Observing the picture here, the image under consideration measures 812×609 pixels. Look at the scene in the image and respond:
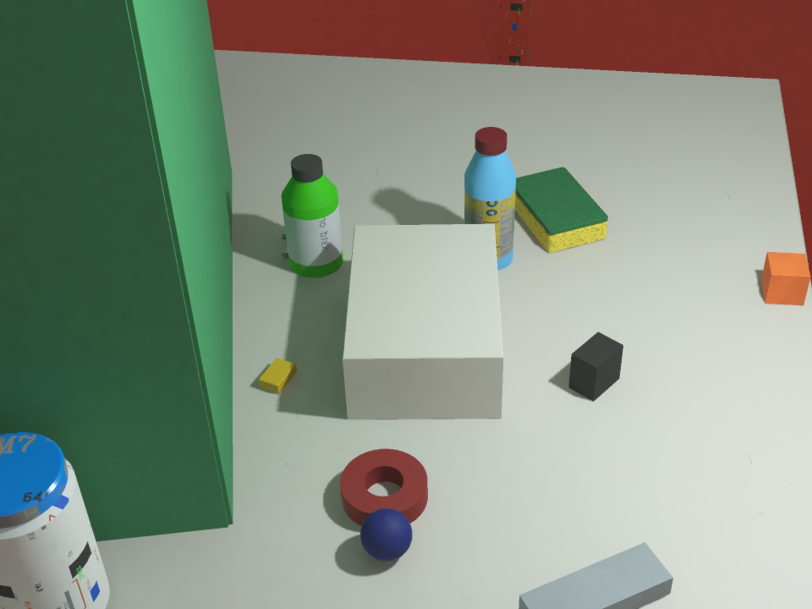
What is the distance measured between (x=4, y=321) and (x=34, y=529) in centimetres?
13.8

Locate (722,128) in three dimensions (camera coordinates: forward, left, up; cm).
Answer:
(136.2, -36.8, 20.4)

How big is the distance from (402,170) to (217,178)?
10.63 inches

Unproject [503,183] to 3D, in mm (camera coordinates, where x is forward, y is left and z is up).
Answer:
(1107, -92, 115)

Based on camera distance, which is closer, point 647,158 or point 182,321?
point 182,321

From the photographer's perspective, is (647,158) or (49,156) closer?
(49,156)

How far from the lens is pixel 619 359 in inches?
40.45

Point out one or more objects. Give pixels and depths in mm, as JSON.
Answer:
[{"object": "bottle", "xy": [311, 219], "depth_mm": 1125}]

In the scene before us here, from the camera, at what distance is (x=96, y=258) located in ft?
2.459

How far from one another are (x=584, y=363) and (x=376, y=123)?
1.665 feet

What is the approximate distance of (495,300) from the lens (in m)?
1.022

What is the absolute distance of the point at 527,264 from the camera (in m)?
1.177

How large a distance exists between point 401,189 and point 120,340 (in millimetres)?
547

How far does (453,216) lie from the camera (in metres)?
1.243

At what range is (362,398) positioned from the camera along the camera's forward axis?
1.000m

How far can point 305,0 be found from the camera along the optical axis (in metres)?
3.201

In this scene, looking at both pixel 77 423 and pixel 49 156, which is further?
pixel 77 423

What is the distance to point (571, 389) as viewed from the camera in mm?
1037
